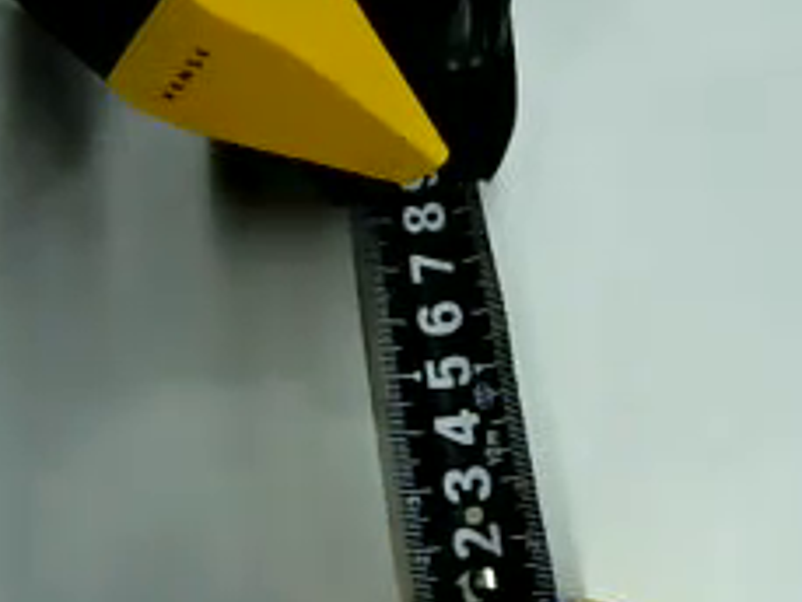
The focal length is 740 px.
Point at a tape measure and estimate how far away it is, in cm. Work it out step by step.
Location: (446, 393)
Edge pixels: (382, 439), (520, 414)
Size in pixels = sqrt((520 - 382)^2 + (439 - 414)^2) = 140 px
Real size: about 2.2 cm
Distance = focal length * real size / size in pixels = 740 * 2.2 / 140 = 11.6 cm
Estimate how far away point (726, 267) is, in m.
0.15
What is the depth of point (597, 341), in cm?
14.1
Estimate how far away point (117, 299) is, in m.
0.14
